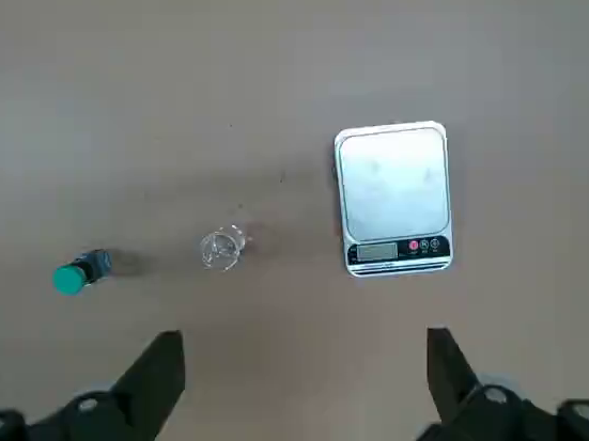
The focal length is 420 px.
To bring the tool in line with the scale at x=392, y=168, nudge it right.
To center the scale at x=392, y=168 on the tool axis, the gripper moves 9cm to the right and 3cm up.
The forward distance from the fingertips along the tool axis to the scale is 38cm.
